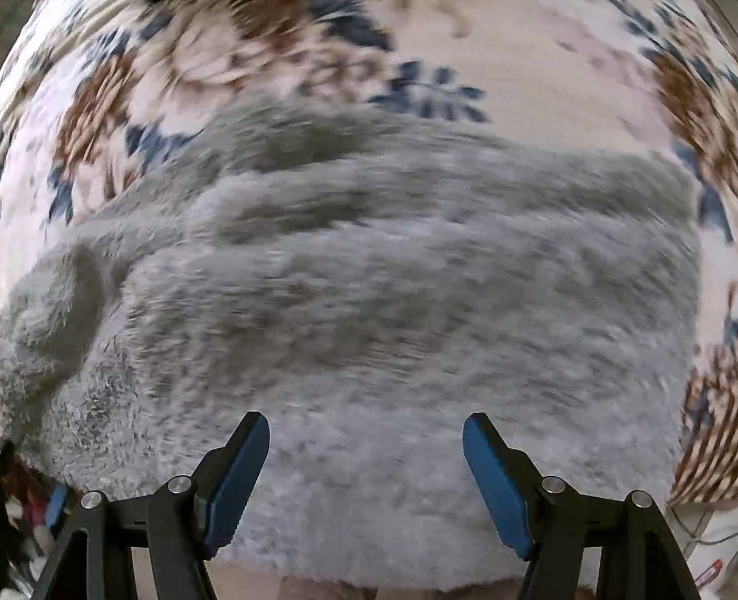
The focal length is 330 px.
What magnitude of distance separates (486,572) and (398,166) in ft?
0.744

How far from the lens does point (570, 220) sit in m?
0.134

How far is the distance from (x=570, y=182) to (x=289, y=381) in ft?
0.566

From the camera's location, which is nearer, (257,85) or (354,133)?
(354,133)

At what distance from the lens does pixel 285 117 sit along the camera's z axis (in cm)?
15.1

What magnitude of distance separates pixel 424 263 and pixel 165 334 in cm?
13.1

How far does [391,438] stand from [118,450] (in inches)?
8.18

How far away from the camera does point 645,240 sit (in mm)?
120

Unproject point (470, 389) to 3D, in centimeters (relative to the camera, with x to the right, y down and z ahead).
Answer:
(4.7, 4.1, 14.3)

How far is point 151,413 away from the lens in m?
0.156

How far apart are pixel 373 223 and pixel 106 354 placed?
201 mm

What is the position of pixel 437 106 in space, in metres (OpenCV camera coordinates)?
(0.044, -0.127, 0.186)

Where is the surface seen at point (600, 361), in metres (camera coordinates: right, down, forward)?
(0.112, 0.027, 0.129)

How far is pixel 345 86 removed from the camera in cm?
19.2

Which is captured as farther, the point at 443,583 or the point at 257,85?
the point at 257,85

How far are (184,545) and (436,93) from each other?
0.817 feet

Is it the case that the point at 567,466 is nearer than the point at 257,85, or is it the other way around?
the point at 567,466

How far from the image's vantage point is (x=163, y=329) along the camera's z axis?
14.4 cm

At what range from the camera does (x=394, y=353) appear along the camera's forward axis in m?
0.147

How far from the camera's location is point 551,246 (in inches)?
5.27

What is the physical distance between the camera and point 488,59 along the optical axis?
18.0cm
